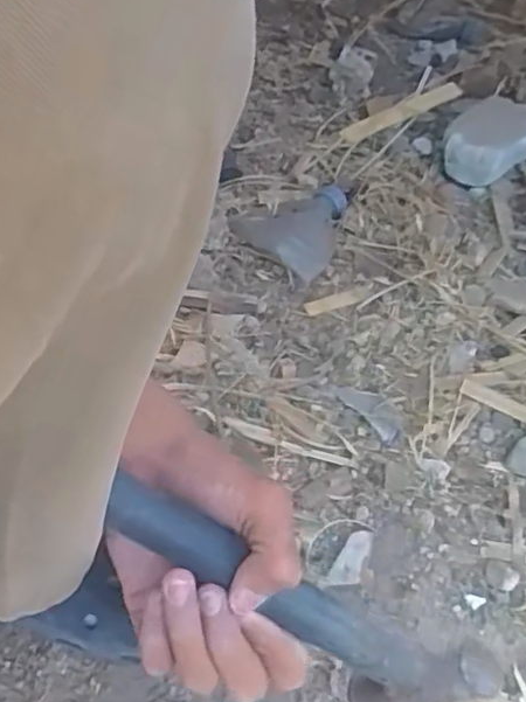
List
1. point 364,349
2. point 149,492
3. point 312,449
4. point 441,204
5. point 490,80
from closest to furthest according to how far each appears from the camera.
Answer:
1. point 149,492
2. point 312,449
3. point 364,349
4. point 441,204
5. point 490,80

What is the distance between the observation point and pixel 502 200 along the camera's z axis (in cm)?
79.0

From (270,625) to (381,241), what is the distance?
1.549ft

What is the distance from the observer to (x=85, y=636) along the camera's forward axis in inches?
17.23

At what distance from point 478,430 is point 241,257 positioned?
0.277m

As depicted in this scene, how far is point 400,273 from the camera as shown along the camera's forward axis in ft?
2.262

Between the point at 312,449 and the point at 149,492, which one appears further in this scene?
the point at 312,449

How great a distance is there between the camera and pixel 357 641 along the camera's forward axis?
35.2 centimetres

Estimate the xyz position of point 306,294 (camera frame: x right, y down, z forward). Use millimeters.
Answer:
(41, -53, 683)

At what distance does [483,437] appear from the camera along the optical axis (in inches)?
22.65

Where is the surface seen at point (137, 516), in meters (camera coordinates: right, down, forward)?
(-0.056, 0.074, 0.308)

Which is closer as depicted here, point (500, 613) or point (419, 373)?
point (500, 613)

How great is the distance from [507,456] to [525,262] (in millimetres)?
253

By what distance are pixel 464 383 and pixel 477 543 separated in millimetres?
134

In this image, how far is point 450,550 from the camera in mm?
532

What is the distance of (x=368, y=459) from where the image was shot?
56.5 cm

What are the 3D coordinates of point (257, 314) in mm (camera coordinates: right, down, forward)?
(-6, -34, 664)

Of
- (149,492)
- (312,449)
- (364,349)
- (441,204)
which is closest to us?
(149,492)

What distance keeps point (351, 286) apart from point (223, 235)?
13.5 centimetres

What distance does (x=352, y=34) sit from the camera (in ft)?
3.168

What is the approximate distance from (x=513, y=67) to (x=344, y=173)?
1.031ft

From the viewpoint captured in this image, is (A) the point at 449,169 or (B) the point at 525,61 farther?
(B) the point at 525,61

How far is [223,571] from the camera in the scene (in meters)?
0.321
